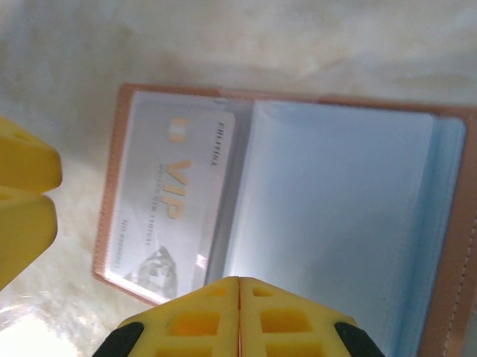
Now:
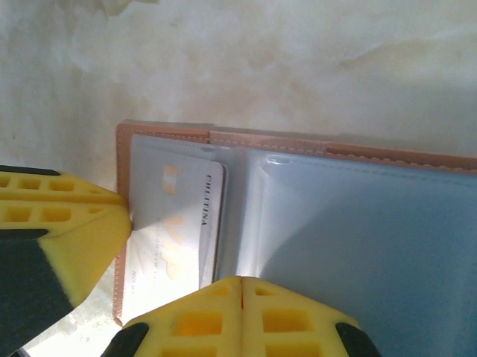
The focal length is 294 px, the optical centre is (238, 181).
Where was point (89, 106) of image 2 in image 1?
[130, 65]
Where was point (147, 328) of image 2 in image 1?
on the gripper
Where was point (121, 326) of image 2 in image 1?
[103, 288]
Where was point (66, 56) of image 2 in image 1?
[117, 14]
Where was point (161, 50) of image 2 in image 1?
[229, 31]
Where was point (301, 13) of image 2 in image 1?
[370, 33]
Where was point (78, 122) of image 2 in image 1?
[112, 77]
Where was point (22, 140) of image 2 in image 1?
[30, 82]
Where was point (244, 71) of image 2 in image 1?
[308, 66]
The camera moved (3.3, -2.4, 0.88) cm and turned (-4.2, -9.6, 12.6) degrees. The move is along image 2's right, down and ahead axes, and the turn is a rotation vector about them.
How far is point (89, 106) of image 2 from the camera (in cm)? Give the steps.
Match in image 1: (130, 65)
Lens distortion: small
With the camera's turn undone = (130, 65) rotated by (4.2, 9.6, -12.6) degrees = (157, 67)
Disparity in x = 157 - 89 = 68 px
Pixels from centre = 157 - 238 = -81 px
Depth = (focal length * move right - pixels from centre * move ahead) / disparity = (294 * 3.3 - (-81) * 0.88) / 68 = (970.2 - (-71.28)) / 68 = 1041.48 / 68 = 15.3 cm
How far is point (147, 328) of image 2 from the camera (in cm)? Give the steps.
Match in image 1: it moves with the camera, so can't triangulate
Depth ≈ 6.1 cm
